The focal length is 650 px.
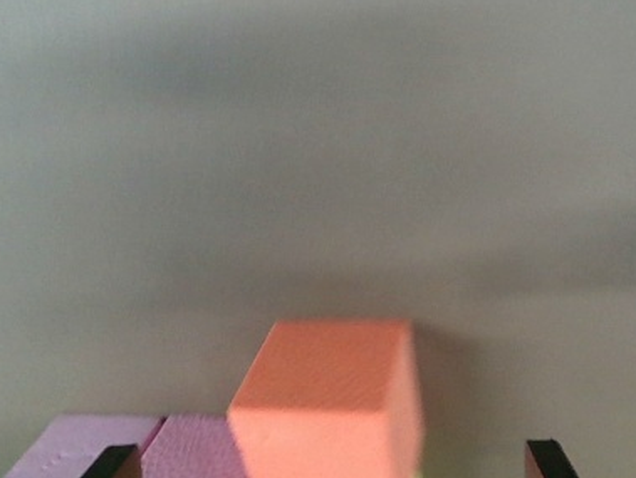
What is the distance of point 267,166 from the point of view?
0.26 metres

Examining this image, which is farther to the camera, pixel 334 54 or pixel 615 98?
pixel 334 54

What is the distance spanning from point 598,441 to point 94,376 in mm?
243

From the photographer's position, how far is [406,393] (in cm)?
26.5

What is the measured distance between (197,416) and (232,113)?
16.0 centimetres

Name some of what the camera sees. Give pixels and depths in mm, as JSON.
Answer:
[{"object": "orange block", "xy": [331, 421], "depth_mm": 226}]

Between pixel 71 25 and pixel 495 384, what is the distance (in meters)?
0.23

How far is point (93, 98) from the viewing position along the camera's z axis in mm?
270

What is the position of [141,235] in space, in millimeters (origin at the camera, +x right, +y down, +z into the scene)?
(-77, -2, 293)

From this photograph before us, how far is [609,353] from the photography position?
25.7 cm

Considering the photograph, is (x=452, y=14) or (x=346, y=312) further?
(x=346, y=312)

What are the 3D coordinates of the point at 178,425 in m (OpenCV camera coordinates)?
(-0.068, 0.092, 0.331)

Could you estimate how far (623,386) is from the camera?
0.860ft

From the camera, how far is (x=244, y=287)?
290mm

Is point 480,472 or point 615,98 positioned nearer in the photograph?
point 615,98

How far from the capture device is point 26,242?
1.026 ft

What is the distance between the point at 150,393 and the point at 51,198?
0.11m

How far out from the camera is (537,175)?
233mm
